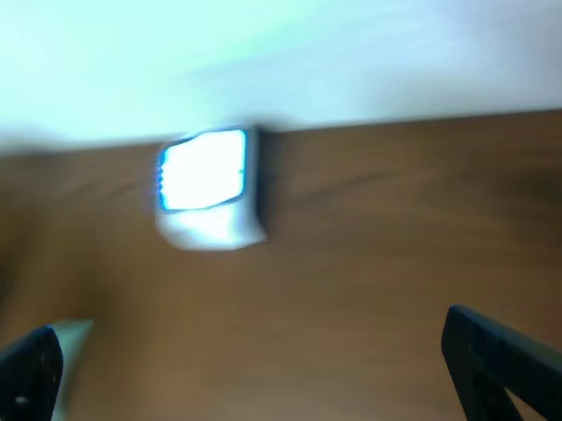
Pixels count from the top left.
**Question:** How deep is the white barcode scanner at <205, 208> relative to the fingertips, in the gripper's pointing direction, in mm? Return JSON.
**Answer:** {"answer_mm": 299}

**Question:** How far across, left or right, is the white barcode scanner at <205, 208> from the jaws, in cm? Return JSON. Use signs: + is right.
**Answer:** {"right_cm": -3.9}

